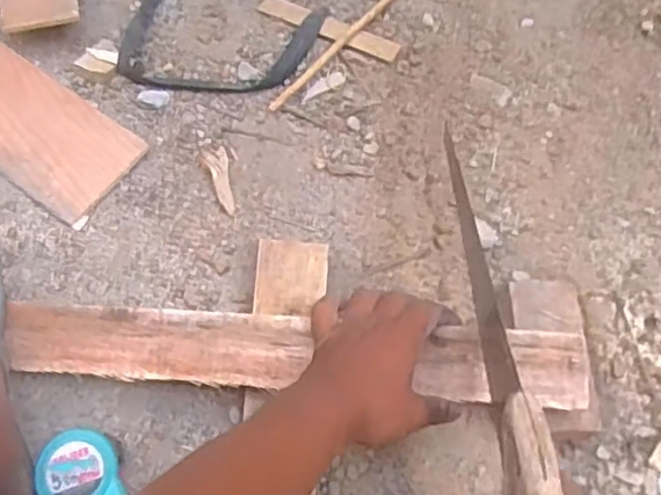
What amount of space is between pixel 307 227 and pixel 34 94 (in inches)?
12.39

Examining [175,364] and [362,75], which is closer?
[175,364]

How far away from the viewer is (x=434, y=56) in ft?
2.488

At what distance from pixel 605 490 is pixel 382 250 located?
0.255m

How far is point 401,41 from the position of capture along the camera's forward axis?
76.3 cm

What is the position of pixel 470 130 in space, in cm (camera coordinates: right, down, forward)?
(13.6, -11.8, 72.6)

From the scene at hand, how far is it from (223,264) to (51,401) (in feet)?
0.624

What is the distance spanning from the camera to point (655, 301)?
664mm

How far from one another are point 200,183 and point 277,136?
0.304ft

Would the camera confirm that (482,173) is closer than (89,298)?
No

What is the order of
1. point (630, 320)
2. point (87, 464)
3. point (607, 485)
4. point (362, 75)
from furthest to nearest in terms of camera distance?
point (362, 75)
point (630, 320)
point (607, 485)
point (87, 464)

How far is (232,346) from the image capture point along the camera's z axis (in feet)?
1.802

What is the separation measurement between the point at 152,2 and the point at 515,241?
0.467 meters

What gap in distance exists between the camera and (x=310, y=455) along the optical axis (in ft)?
1.251

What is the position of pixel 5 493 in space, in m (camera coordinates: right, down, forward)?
(-0.230, 0.174, 0.482)

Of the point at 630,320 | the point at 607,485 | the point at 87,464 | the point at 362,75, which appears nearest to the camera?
the point at 87,464

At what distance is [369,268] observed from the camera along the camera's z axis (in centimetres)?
65.4

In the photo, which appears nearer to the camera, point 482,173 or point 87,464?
point 87,464

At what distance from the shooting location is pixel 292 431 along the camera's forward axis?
1.248ft

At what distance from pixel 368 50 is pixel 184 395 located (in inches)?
15.93

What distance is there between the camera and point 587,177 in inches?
28.05

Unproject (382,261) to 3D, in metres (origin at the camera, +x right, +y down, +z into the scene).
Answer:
(0.044, 0.012, 0.659)

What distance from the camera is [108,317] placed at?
544 mm
